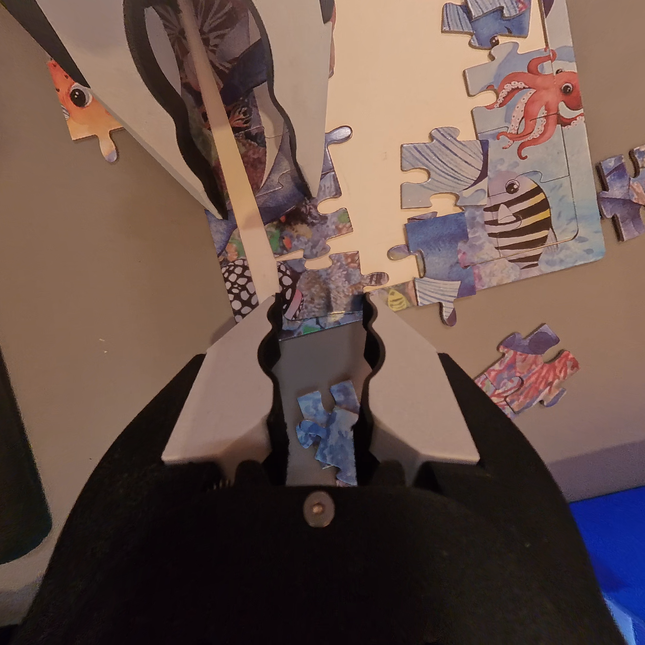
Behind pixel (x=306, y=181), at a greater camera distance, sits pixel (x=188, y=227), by 2.1 cm.
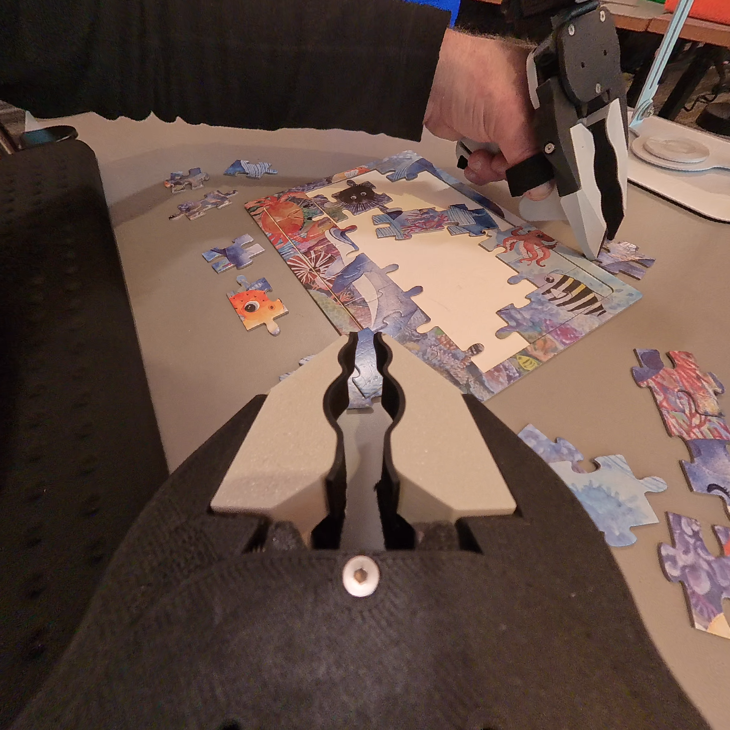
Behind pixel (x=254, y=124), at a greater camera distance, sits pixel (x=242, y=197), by 6.2 cm.
